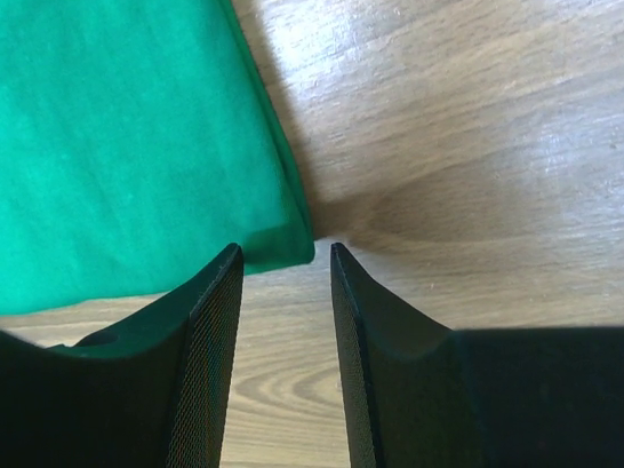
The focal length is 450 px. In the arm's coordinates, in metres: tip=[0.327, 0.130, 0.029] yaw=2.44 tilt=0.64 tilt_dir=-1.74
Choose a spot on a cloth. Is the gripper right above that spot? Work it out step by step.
Cloth: at (110, 142)
Going straight down, the gripper lands at: (291, 246)
Error right in the image ≈ -0.070 m
Error up in the image ≈ 0.032 m
Image right, in the arm's axes = (cos(yaw), sin(yaw)) = (cos(2.44), sin(2.44)) = (-0.764, 0.645)
Image up, in the arm's axes = (-sin(yaw), cos(yaw)) = (-0.645, -0.764)
Move = error right × image right + error up × image up = -0.070 × (-0.764, 0.645) + 0.032 × (-0.645, -0.764) = (0.033, -0.070) m
Target = tip + move = (0.327, 0.130) + (0.033, -0.070) = (0.360, 0.060) m
Distance to move = √(0.033² + (-0.070)²) = 0.077 m
Lined up (within 0.02 m)? 0.077 ≥ 0.02, so no
